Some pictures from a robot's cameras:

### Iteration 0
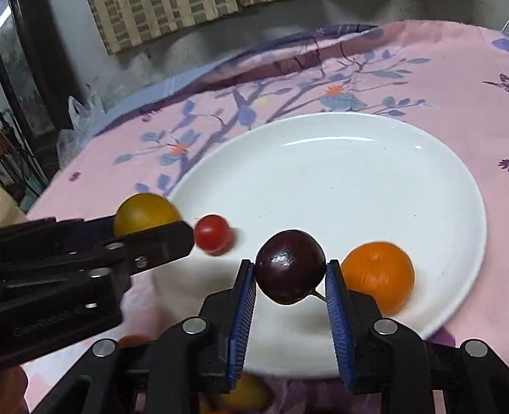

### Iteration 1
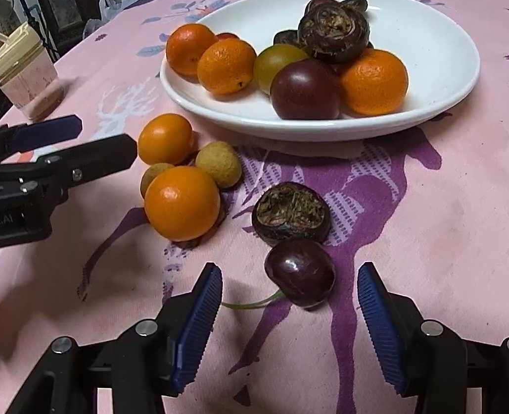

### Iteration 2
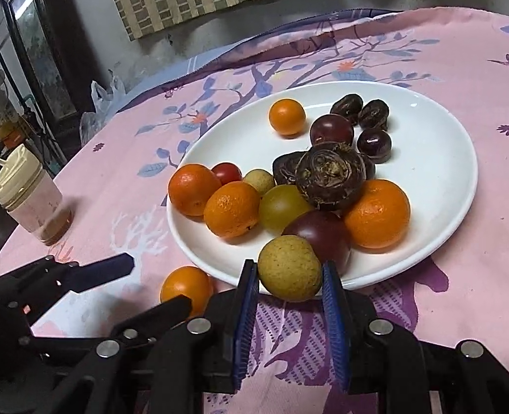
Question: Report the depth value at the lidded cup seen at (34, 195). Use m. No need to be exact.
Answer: Approximately 0.31 m.

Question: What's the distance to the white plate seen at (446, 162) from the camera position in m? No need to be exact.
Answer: Approximately 0.20 m.

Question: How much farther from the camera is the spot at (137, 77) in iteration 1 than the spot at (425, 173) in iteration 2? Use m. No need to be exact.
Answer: 0.08 m.

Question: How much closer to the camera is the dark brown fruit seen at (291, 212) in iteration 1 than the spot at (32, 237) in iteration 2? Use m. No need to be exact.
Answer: 0.25 m.

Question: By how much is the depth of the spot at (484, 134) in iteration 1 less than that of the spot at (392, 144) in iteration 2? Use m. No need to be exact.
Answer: 0.10 m.

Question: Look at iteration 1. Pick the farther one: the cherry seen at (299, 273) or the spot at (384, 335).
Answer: The cherry seen at (299, 273).

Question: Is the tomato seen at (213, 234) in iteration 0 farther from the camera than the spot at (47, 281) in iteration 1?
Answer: Yes.

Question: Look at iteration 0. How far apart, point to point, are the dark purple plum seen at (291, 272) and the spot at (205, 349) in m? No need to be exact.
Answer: Approximately 0.05 m.

